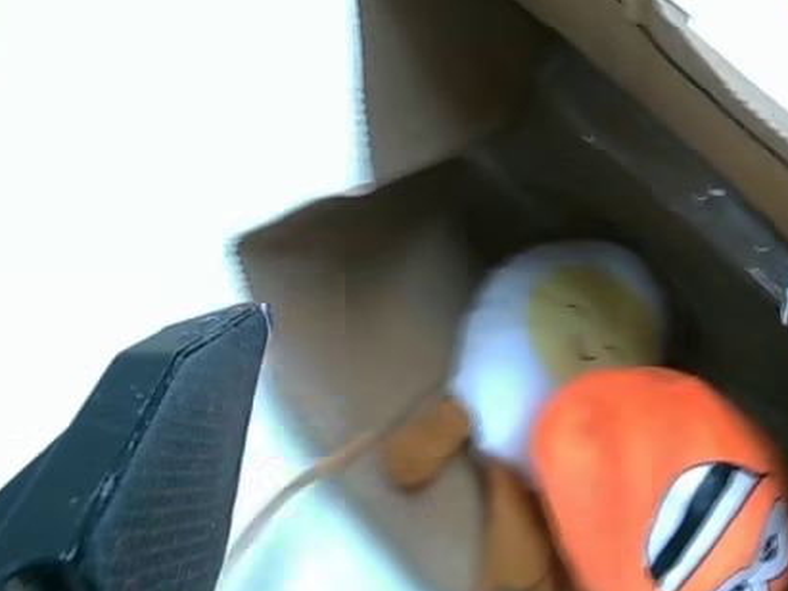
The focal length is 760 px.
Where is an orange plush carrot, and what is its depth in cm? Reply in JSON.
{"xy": [666, 492], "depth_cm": 20.5}
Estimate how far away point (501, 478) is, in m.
0.239
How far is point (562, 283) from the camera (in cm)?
26.6
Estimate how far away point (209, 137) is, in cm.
30.2
